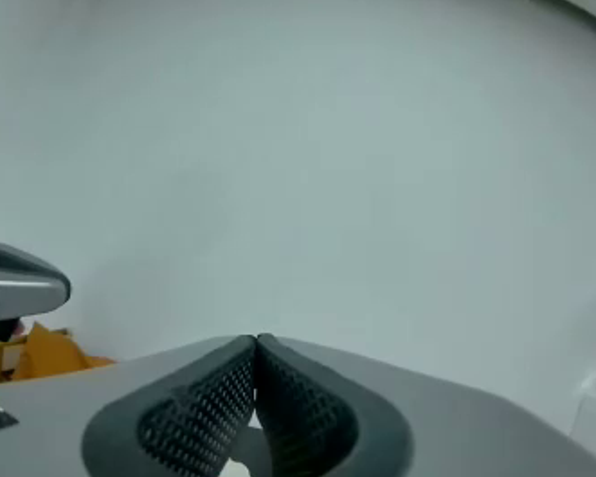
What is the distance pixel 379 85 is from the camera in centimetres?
93.7

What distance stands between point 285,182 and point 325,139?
0.698ft

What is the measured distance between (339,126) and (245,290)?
2.185 ft

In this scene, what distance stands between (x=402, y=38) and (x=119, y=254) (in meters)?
1.440

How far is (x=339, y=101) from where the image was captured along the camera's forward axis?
93.4 centimetres

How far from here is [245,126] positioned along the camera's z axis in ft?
3.033

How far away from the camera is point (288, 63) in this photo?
0.931 metres

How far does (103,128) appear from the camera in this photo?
900 mm

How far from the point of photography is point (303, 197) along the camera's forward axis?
3.038ft

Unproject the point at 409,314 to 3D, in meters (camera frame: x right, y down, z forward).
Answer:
(0.385, 0.263, 0.927)

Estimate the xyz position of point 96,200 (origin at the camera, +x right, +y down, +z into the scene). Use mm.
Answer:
(-799, -132, 897)

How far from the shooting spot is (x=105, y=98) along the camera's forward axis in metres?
0.899

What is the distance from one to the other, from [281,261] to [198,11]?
1.159 m

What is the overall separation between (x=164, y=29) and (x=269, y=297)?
1.239 metres

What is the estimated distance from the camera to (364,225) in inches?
36.57

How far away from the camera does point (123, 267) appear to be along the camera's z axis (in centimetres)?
90.1

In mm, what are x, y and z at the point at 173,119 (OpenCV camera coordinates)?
(-476, -457, 915)

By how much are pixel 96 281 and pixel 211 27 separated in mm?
1179
